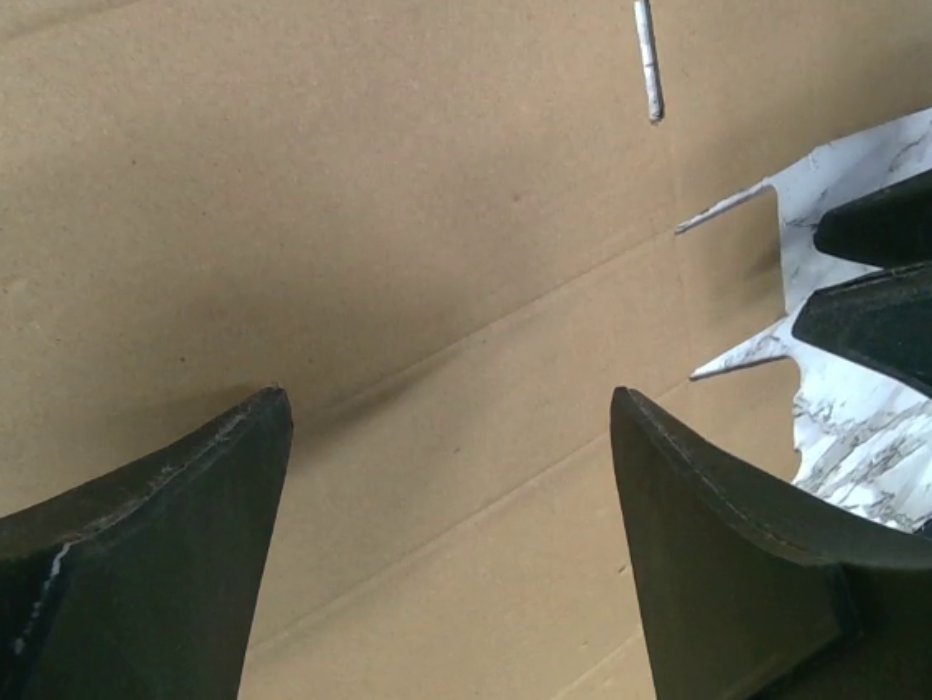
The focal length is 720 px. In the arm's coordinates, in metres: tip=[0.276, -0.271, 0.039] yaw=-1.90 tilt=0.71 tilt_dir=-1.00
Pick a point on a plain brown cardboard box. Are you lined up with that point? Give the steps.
Plain brown cardboard box: pixel (211, 152)
Spot straight below the gripper: (402, 363)
Error right in the image ≈ -0.037 m
Error up in the image ≈ 0.051 m
Image right, in the arm's axes = (cos(yaw), sin(yaw)) = (cos(-1.90), sin(-1.90)) = (-0.323, -0.946)
Image up, in the arm's axes = (-sin(yaw), cos(yaw)) = (0.946, -0.323)
Move = error right · image right + error up · image up = -0.037 · (-0.323, -0.946) + 0.051 · (0.946, -0.323) = (0.060, 0.019) m
New position = tip + move = (0.276, -0.271) + (0.060, 0.019) = (0.336, -0.252) m
Distance to move = √(0.060² + 0.019²) = 0.063 m
Lined up (within 0.02 m)? 0.063 ≥ 0.02, so no
